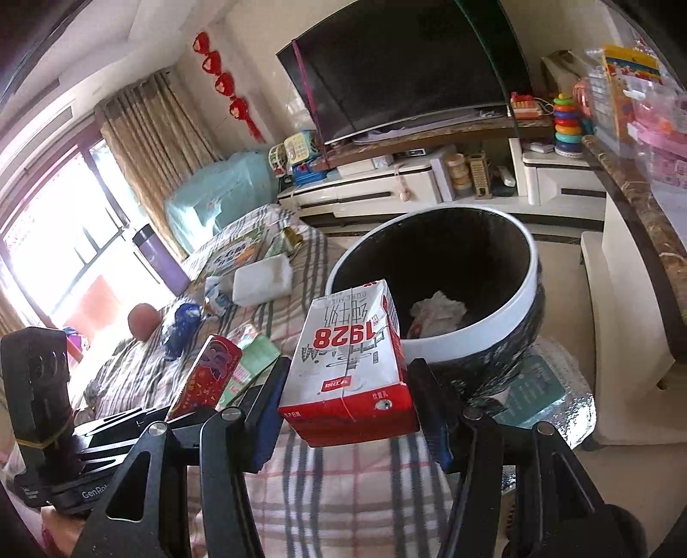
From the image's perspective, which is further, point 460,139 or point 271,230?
point 460,139

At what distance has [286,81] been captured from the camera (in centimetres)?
135.4

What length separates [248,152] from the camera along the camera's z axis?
1841 mm

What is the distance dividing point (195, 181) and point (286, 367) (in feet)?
7.90

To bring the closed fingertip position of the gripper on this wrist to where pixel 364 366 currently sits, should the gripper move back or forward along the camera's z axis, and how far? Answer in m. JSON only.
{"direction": "back", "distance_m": 0.032}

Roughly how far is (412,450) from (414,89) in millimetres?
1324

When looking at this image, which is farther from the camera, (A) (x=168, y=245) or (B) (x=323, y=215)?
(A) (x=168, y=245)

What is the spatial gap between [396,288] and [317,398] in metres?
0.26

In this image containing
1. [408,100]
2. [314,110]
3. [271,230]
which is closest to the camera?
[271,230]

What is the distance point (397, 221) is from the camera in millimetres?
308

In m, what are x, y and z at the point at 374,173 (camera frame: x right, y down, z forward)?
(0.126, -0.597, 1.204)

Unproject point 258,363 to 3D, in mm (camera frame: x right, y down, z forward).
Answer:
(-88, 67, 240)

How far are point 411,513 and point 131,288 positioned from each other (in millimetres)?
4058

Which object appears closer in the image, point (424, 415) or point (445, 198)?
point (424, 415)

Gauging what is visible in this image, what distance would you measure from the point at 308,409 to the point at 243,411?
2.4cm

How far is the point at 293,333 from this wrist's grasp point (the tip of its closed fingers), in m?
0.16

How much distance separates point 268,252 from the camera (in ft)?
1.28

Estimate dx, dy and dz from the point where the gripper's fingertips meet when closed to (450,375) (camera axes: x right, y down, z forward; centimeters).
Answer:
(7.0, 2.0, 4.0)

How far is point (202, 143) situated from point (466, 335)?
2.92 m

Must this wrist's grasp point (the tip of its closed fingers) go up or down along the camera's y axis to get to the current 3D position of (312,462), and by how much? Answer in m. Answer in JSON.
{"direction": "down", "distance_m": 0.080}

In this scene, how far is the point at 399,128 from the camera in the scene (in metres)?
1.09

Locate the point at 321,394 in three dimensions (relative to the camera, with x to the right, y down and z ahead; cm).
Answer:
(-1.0, 3.6, 9.0)

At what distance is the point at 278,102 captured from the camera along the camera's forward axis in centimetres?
152.4

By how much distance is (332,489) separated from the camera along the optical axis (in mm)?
136

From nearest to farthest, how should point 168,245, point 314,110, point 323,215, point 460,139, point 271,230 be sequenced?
point 271,230
point 460,139
point 314,110
point 323,215
point 168,245

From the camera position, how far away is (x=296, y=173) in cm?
160.8

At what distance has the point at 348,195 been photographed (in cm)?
138.8
